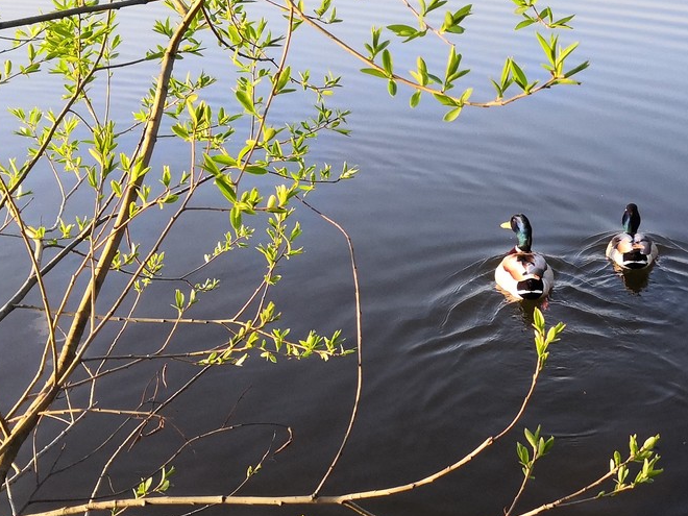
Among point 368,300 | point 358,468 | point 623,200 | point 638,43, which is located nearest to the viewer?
point 358,468

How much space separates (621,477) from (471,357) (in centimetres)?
546

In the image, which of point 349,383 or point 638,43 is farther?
point 638,43

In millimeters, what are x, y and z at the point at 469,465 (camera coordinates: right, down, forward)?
(926, 1517, 7188)

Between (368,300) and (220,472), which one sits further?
(368,300)

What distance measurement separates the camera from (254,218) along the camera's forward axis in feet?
36.9

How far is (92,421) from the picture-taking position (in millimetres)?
8384

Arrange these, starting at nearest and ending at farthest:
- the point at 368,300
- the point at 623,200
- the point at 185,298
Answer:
the point at 185,298
the point at 368,300
the point at 623,200

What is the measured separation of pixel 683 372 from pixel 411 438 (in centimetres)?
243

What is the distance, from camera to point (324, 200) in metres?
11.8

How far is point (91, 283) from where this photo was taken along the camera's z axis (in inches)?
126

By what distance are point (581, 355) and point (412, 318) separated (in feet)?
5.45

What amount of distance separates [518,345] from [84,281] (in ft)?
14.5

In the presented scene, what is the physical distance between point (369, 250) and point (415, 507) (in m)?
4.04

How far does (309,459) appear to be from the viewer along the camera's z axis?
24.9ft

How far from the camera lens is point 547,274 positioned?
958 centimetres

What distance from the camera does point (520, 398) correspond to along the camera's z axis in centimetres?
788

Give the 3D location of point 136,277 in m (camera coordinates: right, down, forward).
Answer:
(-0.81, 0.08, 4.15)

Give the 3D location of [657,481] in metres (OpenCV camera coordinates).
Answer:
(2.31, 1.65, 7.03)

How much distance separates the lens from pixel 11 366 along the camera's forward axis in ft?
29.8

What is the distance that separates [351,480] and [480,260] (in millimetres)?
3717

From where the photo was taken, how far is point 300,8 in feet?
8.96

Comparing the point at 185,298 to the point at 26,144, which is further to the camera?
the point at 26,144
